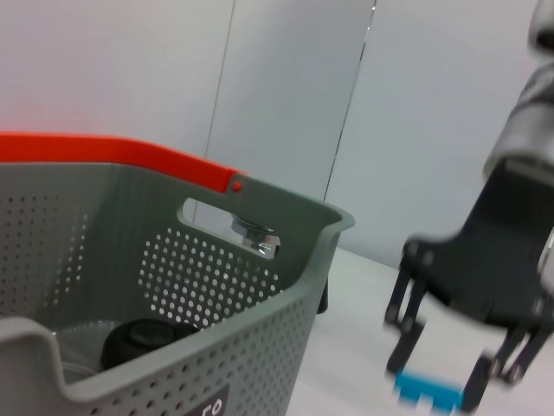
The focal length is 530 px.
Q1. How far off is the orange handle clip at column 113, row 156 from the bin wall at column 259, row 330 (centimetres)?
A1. Roughly 26.0 cm.

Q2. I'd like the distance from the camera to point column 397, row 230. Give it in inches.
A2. 38.0 in from the camera.

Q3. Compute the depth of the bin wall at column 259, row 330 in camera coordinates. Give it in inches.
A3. Somewhere near 11.9 in.

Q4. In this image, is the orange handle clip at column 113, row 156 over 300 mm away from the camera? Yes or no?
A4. yes

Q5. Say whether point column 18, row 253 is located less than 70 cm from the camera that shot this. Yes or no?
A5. yes

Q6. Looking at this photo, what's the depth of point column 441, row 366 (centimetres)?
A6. 62.1 cm or so.

